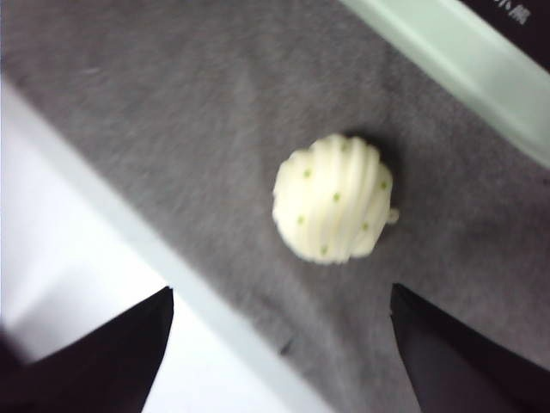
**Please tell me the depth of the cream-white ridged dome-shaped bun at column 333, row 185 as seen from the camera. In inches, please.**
Approximately 6.6 inches.

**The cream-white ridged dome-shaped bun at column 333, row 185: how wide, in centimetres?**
Approximately 5.7 centimetres.

